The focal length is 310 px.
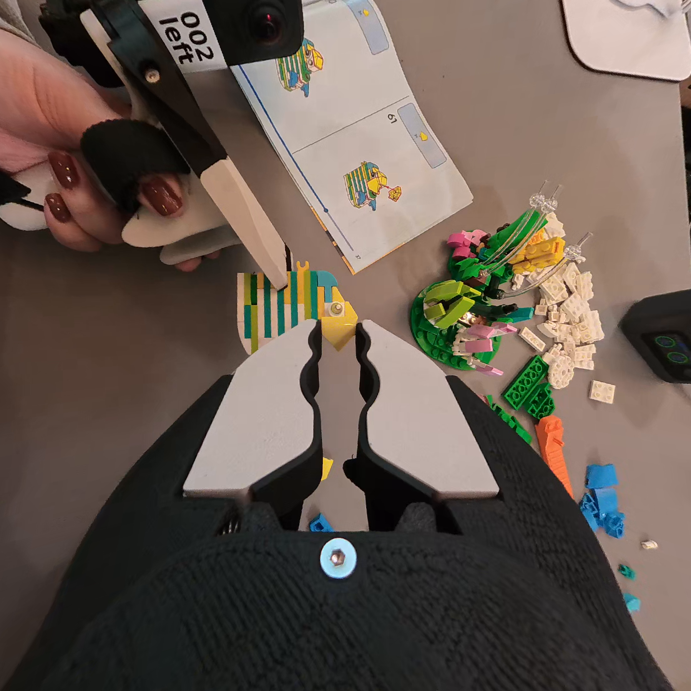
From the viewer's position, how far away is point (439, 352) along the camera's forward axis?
237 mm

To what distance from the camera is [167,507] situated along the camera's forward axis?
6.1cm

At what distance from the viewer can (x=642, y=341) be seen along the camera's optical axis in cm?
27.6

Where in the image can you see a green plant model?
(459, 318)

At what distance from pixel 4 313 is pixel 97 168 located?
0.12 m

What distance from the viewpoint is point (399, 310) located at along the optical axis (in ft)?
0.77

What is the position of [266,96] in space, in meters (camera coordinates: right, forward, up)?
(-0.056, 0.217, 0.178)

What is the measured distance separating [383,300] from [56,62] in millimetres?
199

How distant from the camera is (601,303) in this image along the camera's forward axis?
0.931 ft

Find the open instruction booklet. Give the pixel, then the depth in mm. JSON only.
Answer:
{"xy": [363, 142], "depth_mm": 238}

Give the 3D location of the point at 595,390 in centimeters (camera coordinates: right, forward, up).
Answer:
(21.4, 26.8, -3.8)

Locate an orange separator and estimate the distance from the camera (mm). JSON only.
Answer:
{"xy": [553, 449], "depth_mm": 252}

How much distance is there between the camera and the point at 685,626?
0.904 feet

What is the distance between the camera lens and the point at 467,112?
26.4 centimetres

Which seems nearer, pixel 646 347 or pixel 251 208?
pixel 251 208

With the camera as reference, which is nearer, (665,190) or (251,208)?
(251,208)

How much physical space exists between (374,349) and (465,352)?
5.11 inches

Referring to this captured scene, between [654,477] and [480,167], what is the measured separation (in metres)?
0.32

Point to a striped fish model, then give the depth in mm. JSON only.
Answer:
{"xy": [279, 309], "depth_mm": 147}

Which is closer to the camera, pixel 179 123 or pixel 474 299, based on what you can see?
pixel 179 123

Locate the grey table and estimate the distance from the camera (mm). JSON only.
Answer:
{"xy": [92, 373], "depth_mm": 183}

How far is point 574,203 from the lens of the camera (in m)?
0.28
